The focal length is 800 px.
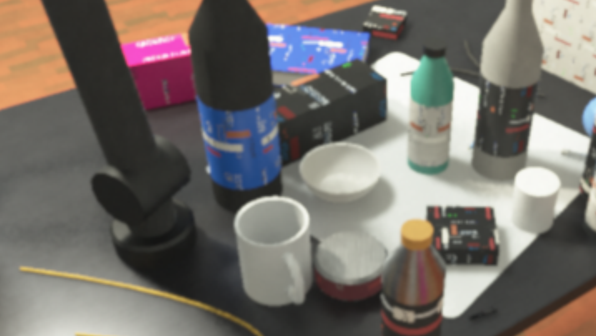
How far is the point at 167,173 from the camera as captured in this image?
0.92 metres

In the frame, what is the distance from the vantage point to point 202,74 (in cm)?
91.8

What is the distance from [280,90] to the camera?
111.2 cm

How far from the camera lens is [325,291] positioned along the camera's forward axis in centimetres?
91.2

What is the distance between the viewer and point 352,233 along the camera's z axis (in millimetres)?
942

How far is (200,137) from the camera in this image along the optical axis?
3.821 feet

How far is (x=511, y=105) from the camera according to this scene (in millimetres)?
975

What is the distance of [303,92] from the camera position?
1106 millimetres
